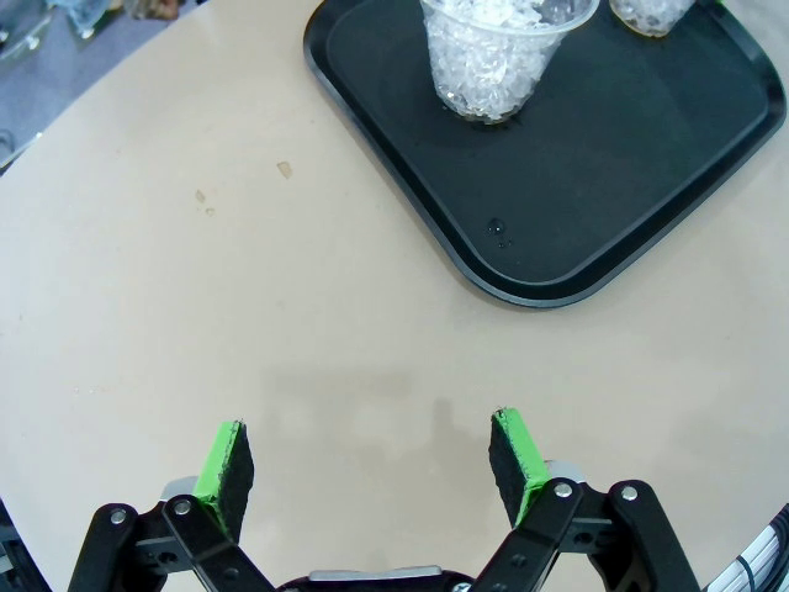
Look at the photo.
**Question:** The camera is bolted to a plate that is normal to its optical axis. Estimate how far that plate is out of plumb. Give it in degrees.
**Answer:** 82°

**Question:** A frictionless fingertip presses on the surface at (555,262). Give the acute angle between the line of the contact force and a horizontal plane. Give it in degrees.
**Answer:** 89°

